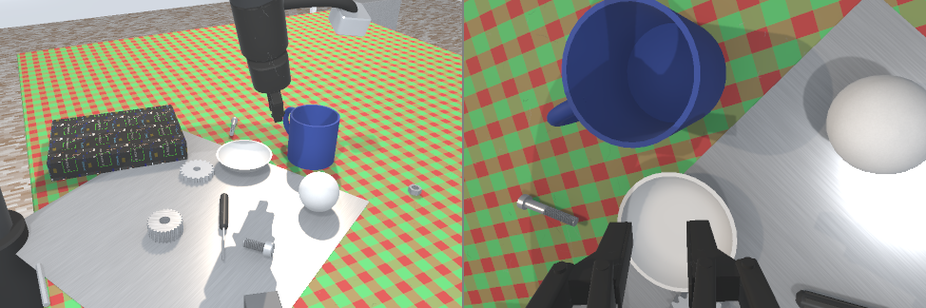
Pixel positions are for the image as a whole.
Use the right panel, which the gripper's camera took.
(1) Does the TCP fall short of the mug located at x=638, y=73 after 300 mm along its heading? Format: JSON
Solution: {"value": false}
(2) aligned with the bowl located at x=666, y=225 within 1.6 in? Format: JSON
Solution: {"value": false}
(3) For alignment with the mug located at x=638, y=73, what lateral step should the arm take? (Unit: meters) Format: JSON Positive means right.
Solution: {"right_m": -0.02}
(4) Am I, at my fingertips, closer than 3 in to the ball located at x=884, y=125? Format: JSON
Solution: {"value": false}
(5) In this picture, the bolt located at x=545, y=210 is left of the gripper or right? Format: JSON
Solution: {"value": "left"}
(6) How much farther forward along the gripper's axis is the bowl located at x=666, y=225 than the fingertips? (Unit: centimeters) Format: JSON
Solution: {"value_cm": 9}
